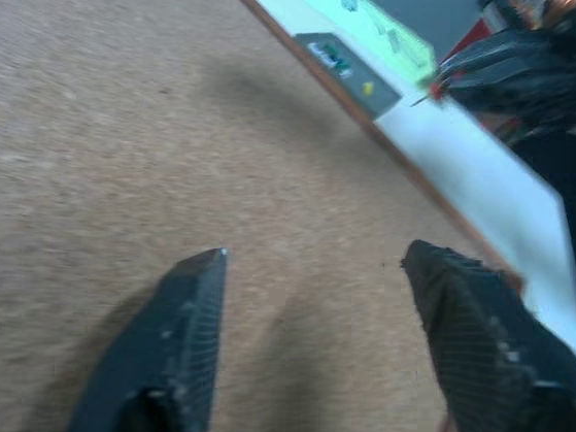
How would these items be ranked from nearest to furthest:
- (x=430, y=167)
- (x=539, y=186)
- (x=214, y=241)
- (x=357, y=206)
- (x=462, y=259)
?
(x=462, y=259) < (x=214, y=241) < (x=357, y=206) < (x=430, y=167) < (x=539, y=186)

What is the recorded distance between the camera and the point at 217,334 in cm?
10.4

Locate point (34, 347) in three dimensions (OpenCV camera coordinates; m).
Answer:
(-0.054, 0.028, 0.084)

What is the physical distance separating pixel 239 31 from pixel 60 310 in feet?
0.739

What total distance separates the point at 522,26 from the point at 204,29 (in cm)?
17.0

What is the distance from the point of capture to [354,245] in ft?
0.576

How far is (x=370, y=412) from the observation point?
123 millimetres

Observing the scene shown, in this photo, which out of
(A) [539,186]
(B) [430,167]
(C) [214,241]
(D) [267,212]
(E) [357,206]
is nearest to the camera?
(C) [214,241]

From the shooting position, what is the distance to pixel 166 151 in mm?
148

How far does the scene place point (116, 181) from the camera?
12.6 cm

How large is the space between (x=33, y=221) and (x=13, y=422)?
49mm

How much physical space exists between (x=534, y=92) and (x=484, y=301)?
0.138m

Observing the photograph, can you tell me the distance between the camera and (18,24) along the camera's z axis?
0.486 feet

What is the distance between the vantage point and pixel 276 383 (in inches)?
4.40

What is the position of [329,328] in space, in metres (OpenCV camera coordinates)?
(0.014, 0.038, 0.136)

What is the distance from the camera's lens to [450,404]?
8.2cm

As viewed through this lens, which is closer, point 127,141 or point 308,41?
point 127,141

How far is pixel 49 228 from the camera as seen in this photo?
104mm

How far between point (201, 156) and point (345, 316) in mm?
81

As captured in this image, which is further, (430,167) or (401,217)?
(430,167)

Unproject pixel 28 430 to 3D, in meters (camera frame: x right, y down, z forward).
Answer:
(-0.049, 0.041, 0.074)

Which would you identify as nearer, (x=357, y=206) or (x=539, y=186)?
(x=357, y=206)
